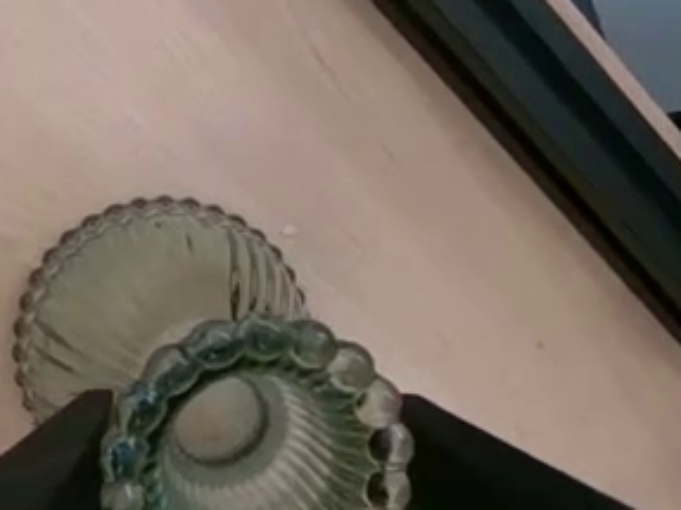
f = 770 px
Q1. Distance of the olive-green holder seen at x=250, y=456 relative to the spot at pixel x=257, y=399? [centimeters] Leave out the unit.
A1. 0.8

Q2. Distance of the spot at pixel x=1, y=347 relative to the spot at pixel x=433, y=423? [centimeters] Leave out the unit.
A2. 11.1

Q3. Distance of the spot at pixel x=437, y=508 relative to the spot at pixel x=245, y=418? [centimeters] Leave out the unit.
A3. 2.9

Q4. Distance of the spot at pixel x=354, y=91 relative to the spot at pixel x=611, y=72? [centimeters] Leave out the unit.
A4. 5.7

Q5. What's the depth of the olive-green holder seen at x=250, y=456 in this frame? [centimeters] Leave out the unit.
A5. 10.7

